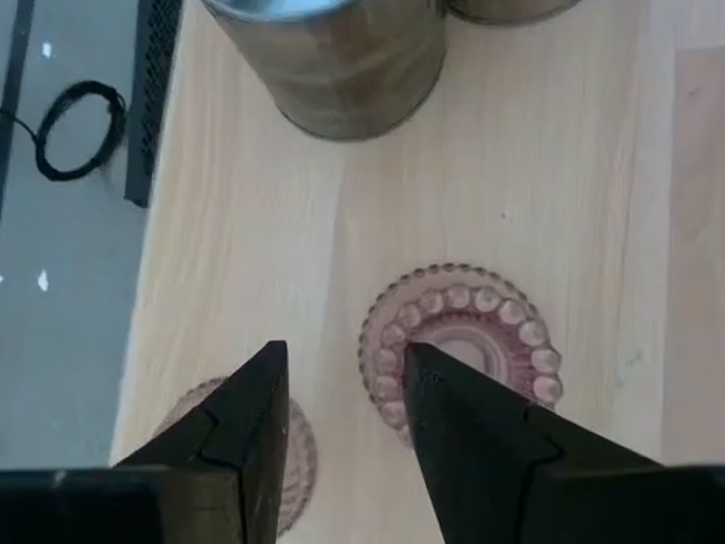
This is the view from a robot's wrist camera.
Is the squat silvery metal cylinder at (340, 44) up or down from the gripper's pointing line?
up
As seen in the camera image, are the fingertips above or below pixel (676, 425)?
above
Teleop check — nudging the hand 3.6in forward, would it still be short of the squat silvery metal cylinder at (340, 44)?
no
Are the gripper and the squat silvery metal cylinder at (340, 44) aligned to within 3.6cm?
no
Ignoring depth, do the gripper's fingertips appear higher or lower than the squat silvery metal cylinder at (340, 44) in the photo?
lower
